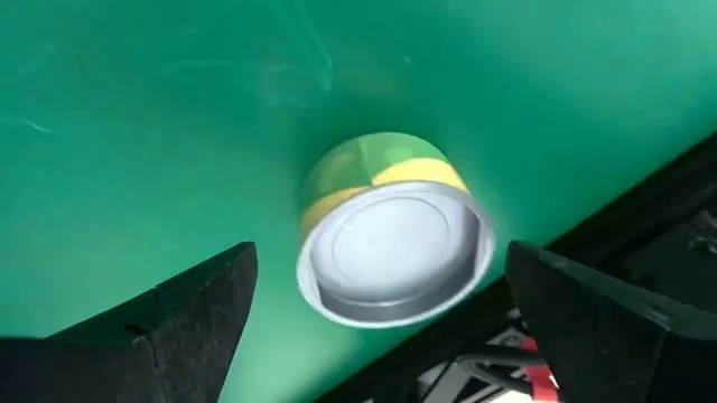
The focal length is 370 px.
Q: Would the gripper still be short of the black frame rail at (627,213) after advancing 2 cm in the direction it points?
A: Yes.
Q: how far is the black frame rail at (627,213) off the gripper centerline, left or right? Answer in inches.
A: I'd say 4.2 in right.
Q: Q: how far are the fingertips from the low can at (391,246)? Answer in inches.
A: 0.5 in from the fingertips.
